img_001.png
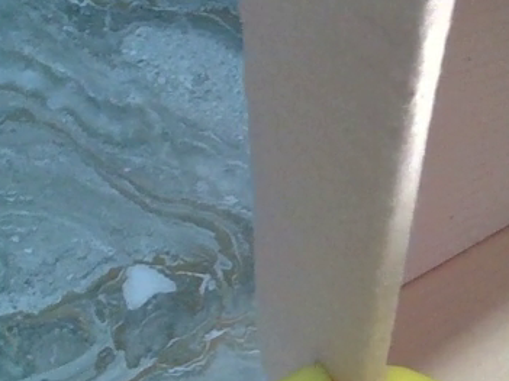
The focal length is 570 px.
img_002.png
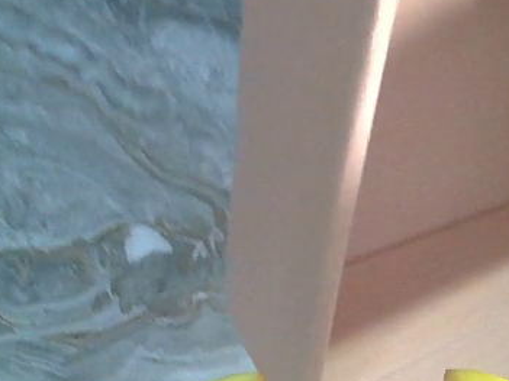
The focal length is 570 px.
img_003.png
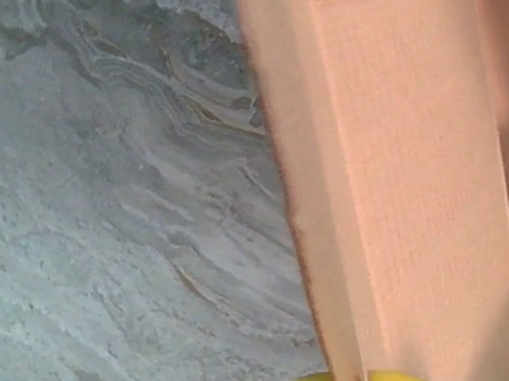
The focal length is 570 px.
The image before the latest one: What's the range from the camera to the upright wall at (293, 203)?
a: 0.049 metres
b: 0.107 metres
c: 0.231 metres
b

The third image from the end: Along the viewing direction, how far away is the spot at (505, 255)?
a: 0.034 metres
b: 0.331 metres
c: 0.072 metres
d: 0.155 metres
d

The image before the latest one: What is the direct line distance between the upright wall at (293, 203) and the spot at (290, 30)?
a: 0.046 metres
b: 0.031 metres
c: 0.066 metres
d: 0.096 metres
b

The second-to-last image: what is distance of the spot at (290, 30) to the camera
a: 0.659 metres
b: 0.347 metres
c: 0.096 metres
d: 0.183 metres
c

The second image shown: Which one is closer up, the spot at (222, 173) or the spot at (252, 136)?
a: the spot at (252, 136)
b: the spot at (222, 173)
a

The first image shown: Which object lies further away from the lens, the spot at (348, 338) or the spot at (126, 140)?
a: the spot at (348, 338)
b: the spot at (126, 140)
b

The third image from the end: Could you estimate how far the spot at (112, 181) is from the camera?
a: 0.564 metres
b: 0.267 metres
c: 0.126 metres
b

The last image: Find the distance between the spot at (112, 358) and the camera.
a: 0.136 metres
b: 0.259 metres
b

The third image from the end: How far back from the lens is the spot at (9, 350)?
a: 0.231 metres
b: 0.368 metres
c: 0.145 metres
a

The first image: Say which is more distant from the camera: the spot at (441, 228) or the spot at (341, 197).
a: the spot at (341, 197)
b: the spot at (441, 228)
b

